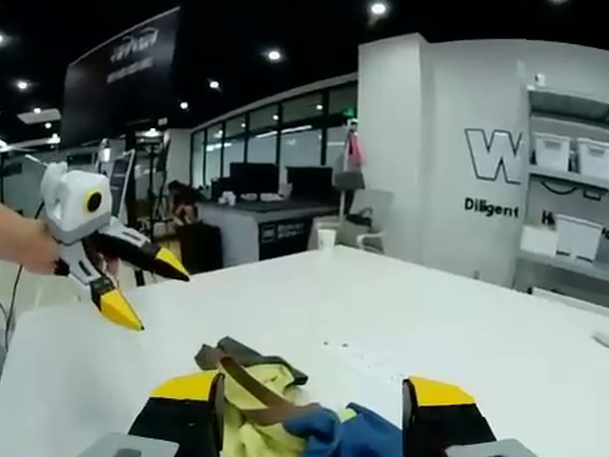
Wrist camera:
Input: Compute the depth of the spot at (x=390, y=52) in camera coordinates. Answer in a sentence.
Output: From the viewpoint of this photo, the spot at (x=390, y=52) is 233cm away.
Input: Along the viewing direction, how far away is the spot at (x=151, y=126)? Answer in a sentence.
Output: Looking through the camera, the spot at (x=151, y=126) is about 62cm away.
Input: Distance between the spot at (x=358, y=225) and the spot at (x=151, y=126) please
Tell me briefly.
Output: Straight-line distance, the spot at (x=358, y=225) to the spot at (x=151, y=126): 186cm.
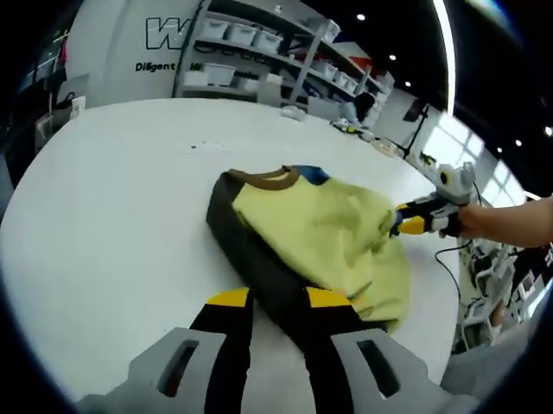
Input: Compute the depth of the spot at (x=366, y=94) in camera coordinates. Answer in a sentence.
Output: From the viewpoint of this photo, the spot at (x=366, y=94) is 161cm away.
Input: Along the viewing direction, how far away is the spot at (x=174, y=217)? Answer in a sentence.
Output: Looking through the camera, the spot at (x=174, y=217) is about 18cm away.
Input: Distance between the spot at (x=185, y=294) and the spot at (x=400, y=206) please
Tell me briefly.
Output: Straight-line distance, the spot at (x=185, y=294) to the spot at (x=400, y=206): 36cm.
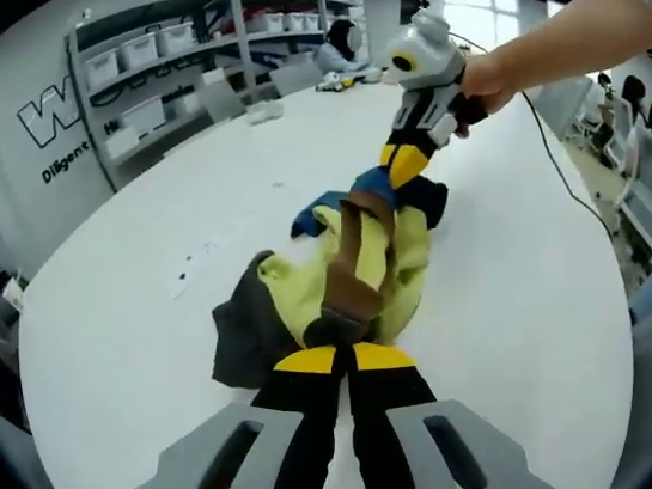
Input: Compute the depth of the spot at (x=218, y=87) in camera coordinates. Answer in a sentence.
Output: From the viewpoint of this photo, the spot at (x=218, y=87) is 171cm away.
Input: Along the viewing direction, how far away is the spot at (x=160, y=343)? Answer in a sentence.
Output: Looking through the camera, the spot at (x=160, y=343) is about 23cm away.
Input: Distance between the spot at (x=218, y=87) and the spot at (x=218, y=48) please
Tell me briefly.
Output: Straight-line distance, the spot at (x=218, y=87) to the spot at (x=218, y=48): 88cm.
